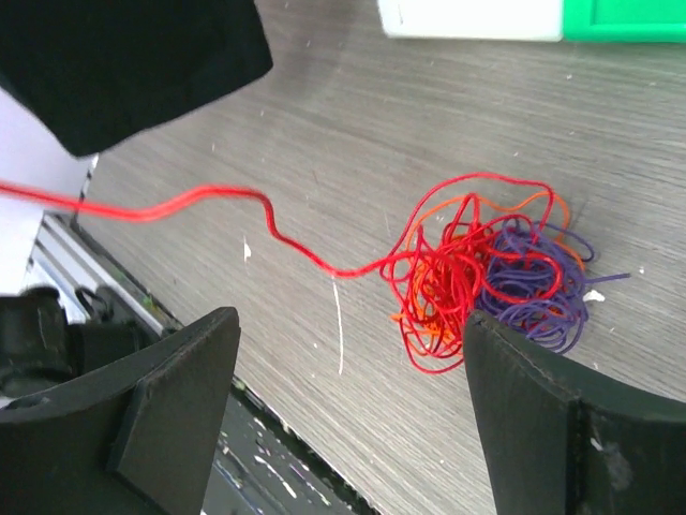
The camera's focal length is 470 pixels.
further back: point x=250, y=344 or point x=73, y=445 ... Point x=250, y=344
distance camera to point x=261, y=328 ... 397 millimeters
camera distance difference point x=10, y=378 vs point x=420, y=386 ... 67 millimeters
camera range to point x=526, y=30 ... 260 millimeters
